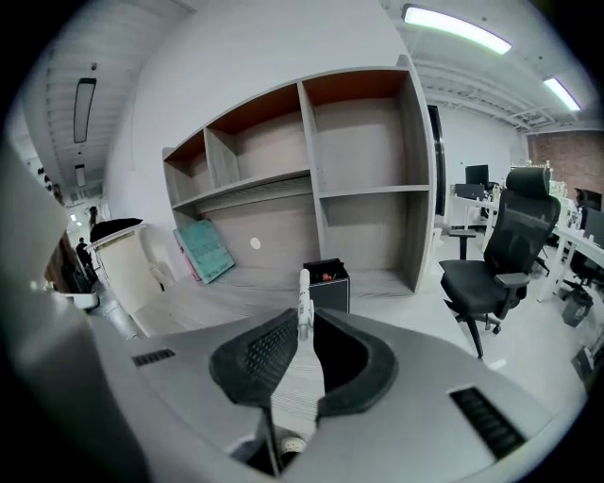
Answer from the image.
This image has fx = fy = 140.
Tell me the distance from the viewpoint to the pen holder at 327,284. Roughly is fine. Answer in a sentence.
The camera is 10 inches from the pen holder at 327,284.
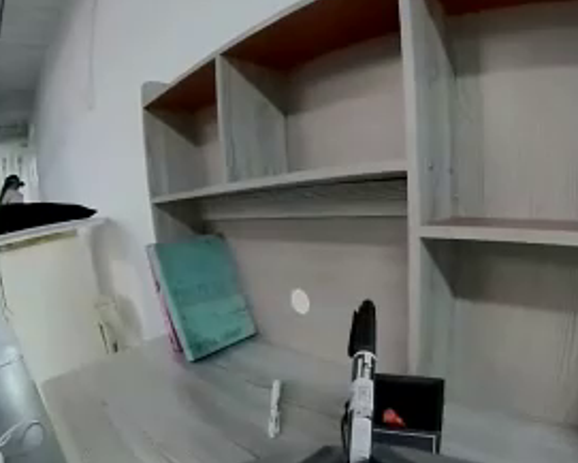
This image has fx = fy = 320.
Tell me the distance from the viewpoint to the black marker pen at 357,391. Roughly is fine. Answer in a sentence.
The camera is 4 inches from the black marker pen at 357,391.
